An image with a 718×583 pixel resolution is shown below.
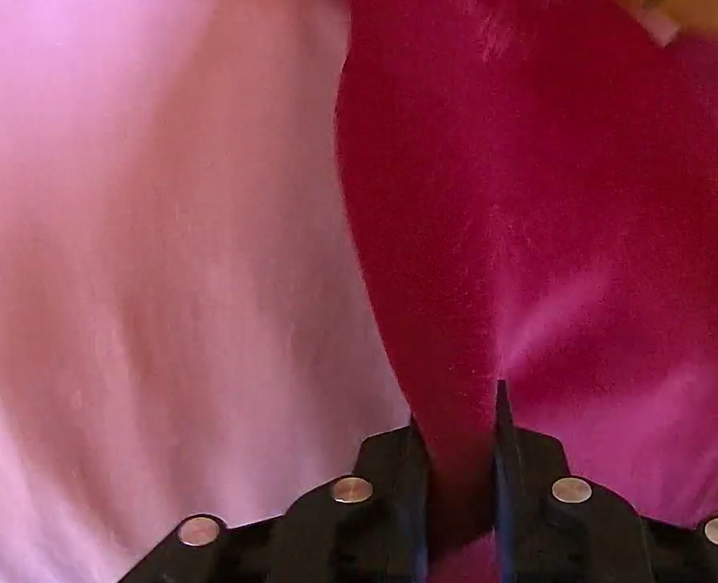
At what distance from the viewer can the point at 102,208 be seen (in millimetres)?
176

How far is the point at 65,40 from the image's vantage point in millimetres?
188

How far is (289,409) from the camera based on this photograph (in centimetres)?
18.0

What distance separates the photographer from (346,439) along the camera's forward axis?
184 mm

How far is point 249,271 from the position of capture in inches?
7.53

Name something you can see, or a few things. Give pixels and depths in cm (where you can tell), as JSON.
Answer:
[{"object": "pink sheet", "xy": [62, 189], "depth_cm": 17.0}, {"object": "dark red fleece garment", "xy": [543, 189]}]

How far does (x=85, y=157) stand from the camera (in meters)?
0.178

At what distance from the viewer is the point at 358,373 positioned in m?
0.194

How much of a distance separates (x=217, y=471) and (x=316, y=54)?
7.89 inches

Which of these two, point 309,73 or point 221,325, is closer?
point 221,325

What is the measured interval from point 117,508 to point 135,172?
126 mm

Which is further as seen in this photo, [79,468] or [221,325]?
[221,325]

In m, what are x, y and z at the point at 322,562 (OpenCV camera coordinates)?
(-0.007, 0.039, 0.064)

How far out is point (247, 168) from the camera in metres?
0.204

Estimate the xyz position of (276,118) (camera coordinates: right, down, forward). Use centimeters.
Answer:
(-4.0, -7.8, 21.7)

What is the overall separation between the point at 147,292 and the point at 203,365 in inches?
1.34

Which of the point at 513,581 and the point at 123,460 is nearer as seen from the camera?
the point at 513,581

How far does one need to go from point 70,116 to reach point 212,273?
9.8 centimetres
